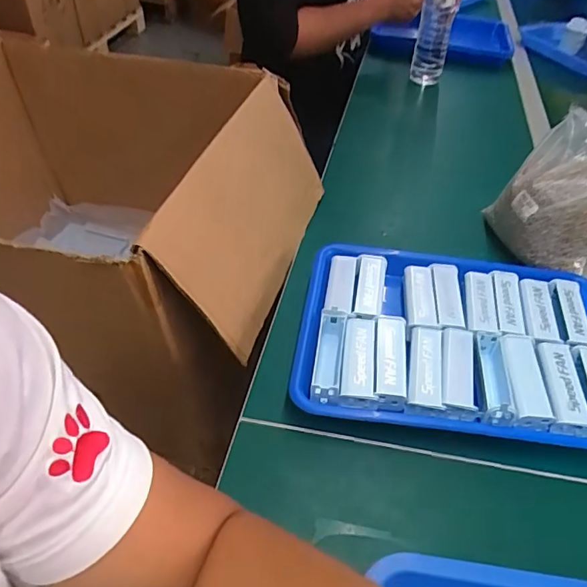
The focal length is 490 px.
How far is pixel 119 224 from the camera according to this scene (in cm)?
98.9

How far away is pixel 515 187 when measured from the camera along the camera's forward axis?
613mm

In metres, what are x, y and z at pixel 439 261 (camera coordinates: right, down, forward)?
(0.177, -0.037, 0.589)

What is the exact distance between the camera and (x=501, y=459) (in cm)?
42.0

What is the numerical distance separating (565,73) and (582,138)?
30.21 inches

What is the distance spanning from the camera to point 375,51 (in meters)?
1.227

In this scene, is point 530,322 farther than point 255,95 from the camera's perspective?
No

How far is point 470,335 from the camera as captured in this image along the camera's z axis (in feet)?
1.630

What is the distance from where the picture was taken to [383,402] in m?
0.441

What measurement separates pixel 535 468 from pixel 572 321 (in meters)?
0.179

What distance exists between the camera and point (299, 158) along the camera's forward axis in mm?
677

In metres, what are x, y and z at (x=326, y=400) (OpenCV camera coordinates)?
(0.031, 0.101, 0.448)

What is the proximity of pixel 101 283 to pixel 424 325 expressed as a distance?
31.3cm

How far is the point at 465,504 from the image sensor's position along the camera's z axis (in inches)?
15.52

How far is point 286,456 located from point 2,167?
2.653ft

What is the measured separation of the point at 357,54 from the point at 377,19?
88 mm

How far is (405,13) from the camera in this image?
3.694 feet

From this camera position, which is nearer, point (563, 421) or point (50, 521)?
point (50, 521)

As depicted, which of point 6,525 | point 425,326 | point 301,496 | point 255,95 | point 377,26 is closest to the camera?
point 6,525

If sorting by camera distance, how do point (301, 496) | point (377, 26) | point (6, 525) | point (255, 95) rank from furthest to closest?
1. point (377, 26)
2. point (255, 95)
3. point (301, 496)
4. point (6, 525)

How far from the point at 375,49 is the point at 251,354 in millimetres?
968

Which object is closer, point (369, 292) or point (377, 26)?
point (369, 292)

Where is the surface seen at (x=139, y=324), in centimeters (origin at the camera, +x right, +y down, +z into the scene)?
(-14.2, 3.1, 46.9)
